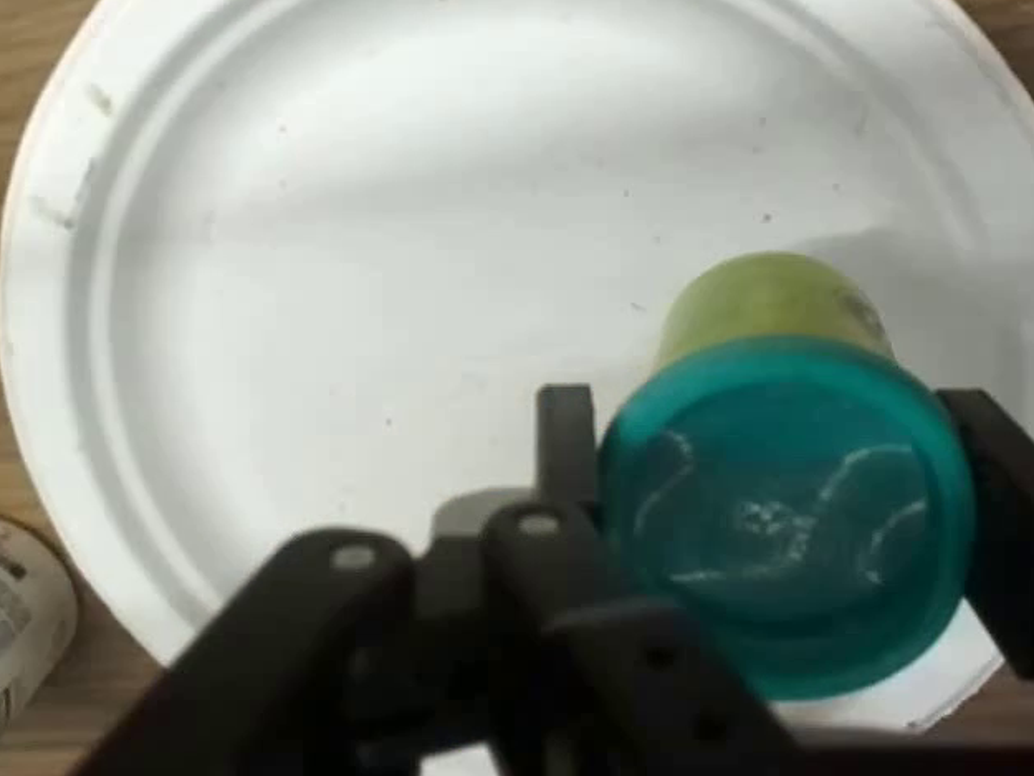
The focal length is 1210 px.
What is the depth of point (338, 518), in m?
0.276
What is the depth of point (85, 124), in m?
0.229
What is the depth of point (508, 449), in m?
0.264
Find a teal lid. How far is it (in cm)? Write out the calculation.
Pixel: (786, 490)
Edge pixels: (660, 370), (941, 631)
Span in pixels = √((941 − 660)² + (631 − 370)²) = 384 px
True span ≈ 4.9 cm
Distance from the camera = focal length × true span ÷ span in pixels = 1210 × 4.9 ÷ 384 = 15.4 cm
